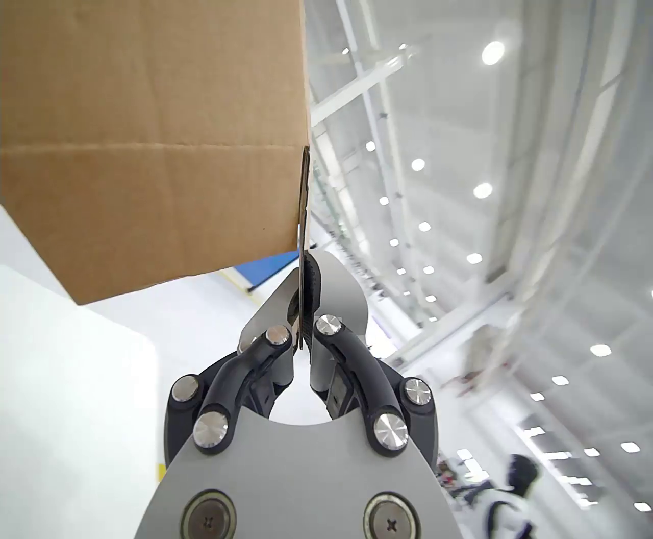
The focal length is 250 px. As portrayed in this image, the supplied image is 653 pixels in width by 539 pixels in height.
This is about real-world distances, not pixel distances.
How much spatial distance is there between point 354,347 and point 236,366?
37 mm

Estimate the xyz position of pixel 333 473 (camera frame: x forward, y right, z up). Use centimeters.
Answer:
(5.1, 0.5, -4.6)

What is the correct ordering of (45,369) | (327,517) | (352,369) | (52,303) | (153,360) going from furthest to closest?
(153,360) > (52,303) > (45,369) > (352,369) > (327,517)

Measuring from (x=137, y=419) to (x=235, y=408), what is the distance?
47.0 cm

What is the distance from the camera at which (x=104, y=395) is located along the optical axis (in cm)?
36.4

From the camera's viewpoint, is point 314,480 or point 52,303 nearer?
point 314,480

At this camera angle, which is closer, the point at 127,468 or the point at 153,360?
the point at 127,468

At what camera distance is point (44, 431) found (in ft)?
0.882

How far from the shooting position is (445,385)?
6.485 meters

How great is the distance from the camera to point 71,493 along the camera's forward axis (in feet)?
0.819

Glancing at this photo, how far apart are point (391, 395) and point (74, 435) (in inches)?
17.49

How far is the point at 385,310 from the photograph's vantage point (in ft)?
21.926

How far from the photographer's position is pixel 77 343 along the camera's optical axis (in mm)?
377

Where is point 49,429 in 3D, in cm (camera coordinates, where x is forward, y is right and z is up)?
(27.5, -31.9, -21.1)

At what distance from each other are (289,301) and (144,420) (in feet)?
1.519

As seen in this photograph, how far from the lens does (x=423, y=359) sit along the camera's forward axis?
5.874 metres

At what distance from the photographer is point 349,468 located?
0.051 meters

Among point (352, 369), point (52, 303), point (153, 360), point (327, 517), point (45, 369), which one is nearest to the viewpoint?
point (327, 517)

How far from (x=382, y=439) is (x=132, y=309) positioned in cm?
191.2

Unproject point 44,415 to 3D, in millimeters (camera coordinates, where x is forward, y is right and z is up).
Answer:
(280, -329, -196)

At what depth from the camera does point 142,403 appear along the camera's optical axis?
0.410 metres

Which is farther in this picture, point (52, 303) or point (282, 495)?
point (52, 303)
